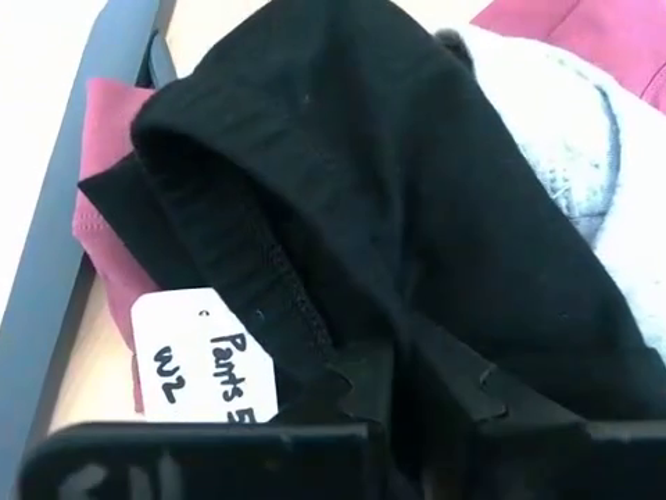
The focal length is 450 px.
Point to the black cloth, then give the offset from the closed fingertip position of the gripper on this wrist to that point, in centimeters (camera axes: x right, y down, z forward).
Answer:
[361,181], offset (-0.7, -3.6, 0.0)

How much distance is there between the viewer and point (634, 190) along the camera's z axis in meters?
0.11

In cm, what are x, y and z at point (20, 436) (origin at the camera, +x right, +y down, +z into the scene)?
(-9.5, 5.7, 13.8)

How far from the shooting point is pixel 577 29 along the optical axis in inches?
6.39

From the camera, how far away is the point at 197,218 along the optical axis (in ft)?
0.36

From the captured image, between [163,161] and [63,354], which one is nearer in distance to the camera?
[163,161]

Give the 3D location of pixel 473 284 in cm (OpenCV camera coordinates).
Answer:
(3.3, 0.8, 10.3)

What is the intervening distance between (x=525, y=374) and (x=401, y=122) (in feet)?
0.21

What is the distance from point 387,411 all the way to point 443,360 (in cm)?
1.9

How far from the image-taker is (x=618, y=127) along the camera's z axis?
112 millimetres

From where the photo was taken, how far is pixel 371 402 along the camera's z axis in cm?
6.3

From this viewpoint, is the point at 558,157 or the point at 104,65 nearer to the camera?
the point at 558,157

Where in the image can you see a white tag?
(204, 364)

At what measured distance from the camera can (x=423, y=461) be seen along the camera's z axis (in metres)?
0.08

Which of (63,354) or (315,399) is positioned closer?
(315,399)

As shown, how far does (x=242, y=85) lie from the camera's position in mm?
110

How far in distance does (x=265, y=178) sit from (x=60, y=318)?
0.09 m

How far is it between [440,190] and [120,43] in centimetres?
12.6

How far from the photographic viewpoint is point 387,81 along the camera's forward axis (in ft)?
0.36
